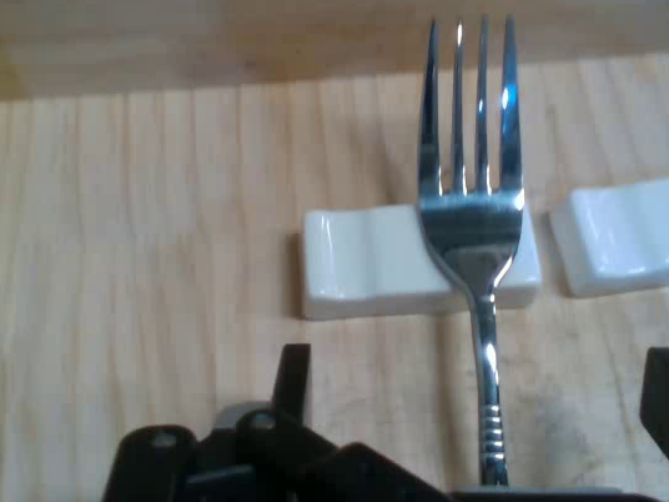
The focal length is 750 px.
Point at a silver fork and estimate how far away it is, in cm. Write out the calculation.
Pixel: (469, 225)
Endpoints: (429, 250), (516, 250)
Apparent size = 516 - 429 = 87 px
Physical size ≈ 2.6 cm
Distance = focal length · physical size / apparent size = 750 · 2.6 / 87 = 22.4 cm
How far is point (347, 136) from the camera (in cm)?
26.8
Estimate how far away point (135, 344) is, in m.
0.237
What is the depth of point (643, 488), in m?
0.222
